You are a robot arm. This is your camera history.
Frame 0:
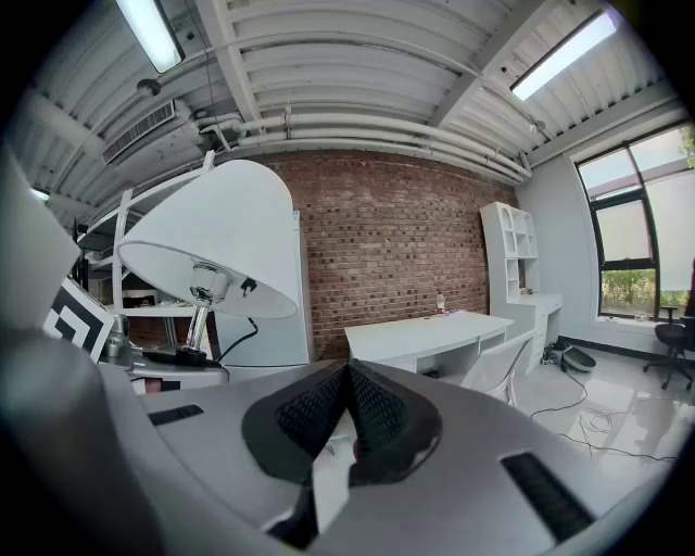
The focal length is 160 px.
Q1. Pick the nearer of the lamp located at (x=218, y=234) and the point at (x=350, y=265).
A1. The lamp located at (x=218, y=234)

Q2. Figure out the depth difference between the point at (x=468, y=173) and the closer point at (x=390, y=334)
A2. 0.63 m

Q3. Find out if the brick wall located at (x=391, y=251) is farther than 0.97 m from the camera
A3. Yes

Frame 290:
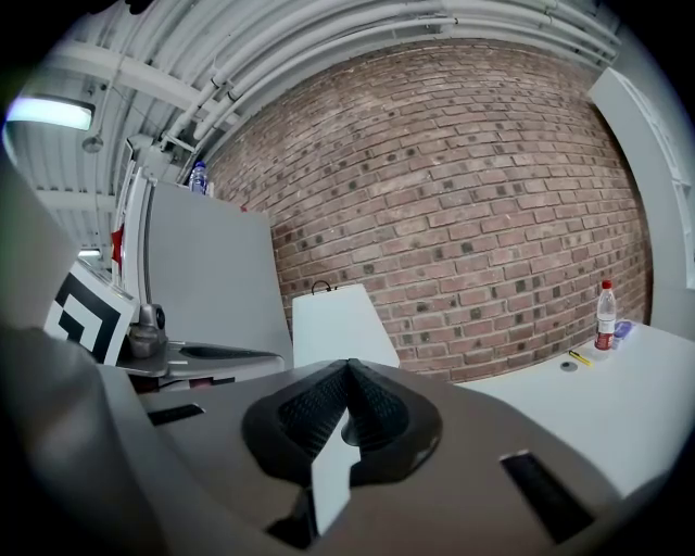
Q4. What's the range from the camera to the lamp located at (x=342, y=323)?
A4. 0.25 m

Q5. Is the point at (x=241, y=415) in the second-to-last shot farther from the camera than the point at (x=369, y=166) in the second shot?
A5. No

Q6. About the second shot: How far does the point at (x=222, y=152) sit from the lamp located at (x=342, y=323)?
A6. 1.71 m

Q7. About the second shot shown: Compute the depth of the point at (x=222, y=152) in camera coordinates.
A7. 0.97 m

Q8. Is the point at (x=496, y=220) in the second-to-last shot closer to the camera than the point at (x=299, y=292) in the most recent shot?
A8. No

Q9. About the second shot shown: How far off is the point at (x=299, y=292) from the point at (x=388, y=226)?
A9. 0.48 m

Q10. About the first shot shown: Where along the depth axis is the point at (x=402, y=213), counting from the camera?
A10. 1.54 m

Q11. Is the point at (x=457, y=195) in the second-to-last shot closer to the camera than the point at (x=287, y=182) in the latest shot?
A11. No

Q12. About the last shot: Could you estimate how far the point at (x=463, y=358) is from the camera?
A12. 0.50 m

